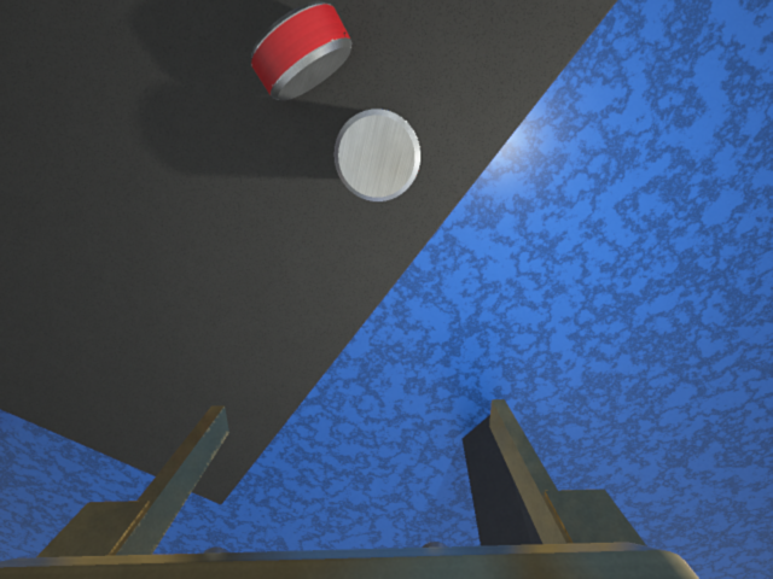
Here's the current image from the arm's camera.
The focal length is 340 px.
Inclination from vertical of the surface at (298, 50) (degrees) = 82
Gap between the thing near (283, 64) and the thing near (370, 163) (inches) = 2.0
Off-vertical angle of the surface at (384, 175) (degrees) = 90
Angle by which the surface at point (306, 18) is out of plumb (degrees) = 59
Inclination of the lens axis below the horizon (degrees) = 64
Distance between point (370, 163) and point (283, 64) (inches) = 4.2
